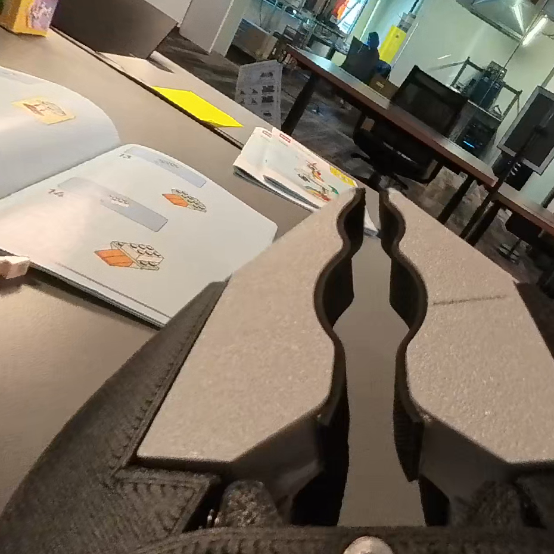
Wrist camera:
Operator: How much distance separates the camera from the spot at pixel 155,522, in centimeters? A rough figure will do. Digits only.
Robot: 7
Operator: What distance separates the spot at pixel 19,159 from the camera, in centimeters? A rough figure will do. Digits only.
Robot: 28
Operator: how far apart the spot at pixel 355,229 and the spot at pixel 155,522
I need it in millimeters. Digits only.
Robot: 82
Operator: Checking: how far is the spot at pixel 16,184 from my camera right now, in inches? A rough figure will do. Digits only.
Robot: 11
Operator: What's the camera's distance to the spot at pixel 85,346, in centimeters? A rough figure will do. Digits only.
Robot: 21
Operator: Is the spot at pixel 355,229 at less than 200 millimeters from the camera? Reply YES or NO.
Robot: YES
